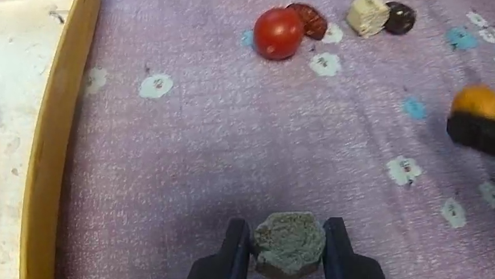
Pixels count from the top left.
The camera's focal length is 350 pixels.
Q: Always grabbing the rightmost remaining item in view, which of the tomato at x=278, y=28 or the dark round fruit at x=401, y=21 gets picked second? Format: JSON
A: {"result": "the tomato"}
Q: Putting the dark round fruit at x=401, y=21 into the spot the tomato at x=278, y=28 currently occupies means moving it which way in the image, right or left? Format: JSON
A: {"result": "left"}
